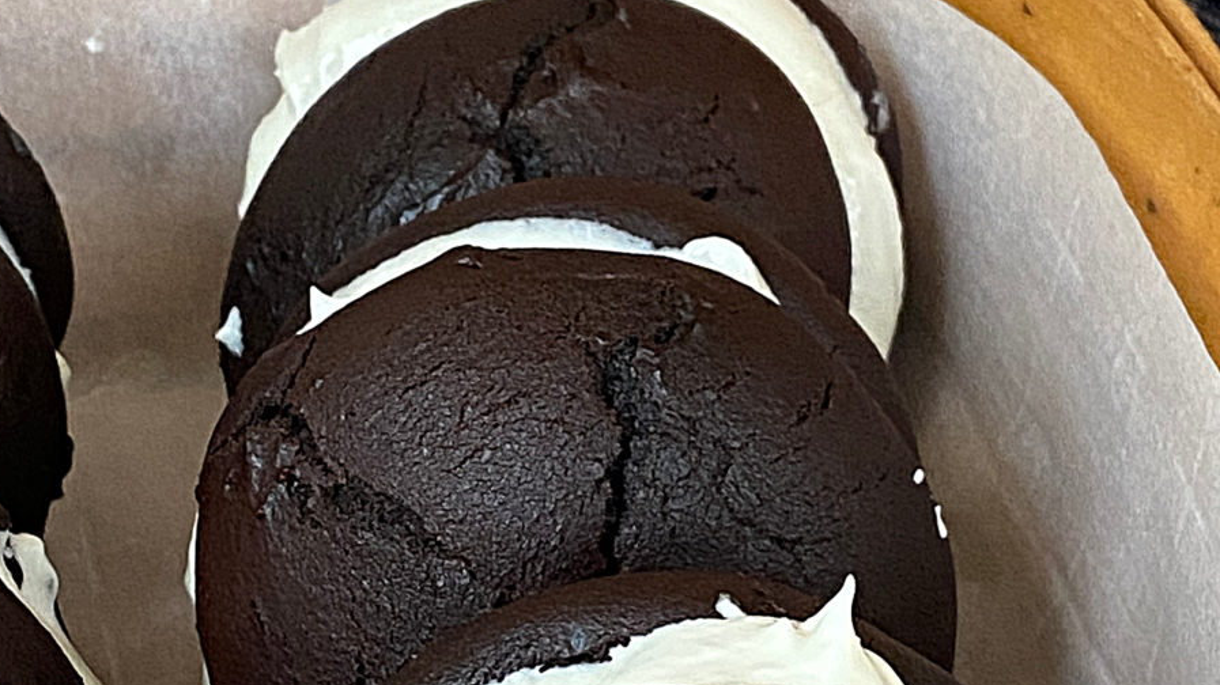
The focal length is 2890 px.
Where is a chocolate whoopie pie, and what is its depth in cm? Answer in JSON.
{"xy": [535, 477], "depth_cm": 31.9}
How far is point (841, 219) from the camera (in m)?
0.39
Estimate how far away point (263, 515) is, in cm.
33.1
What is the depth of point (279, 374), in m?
0.34
